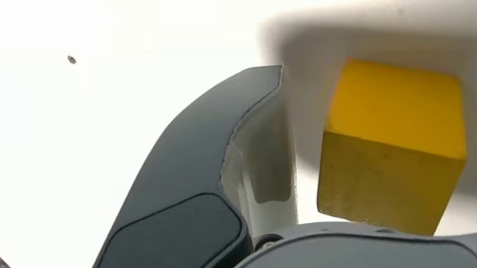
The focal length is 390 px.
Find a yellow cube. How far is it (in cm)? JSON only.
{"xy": [390, 143], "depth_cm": 10.9}
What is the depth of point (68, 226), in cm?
32.3
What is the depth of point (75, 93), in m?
0.207
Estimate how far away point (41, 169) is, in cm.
27.5
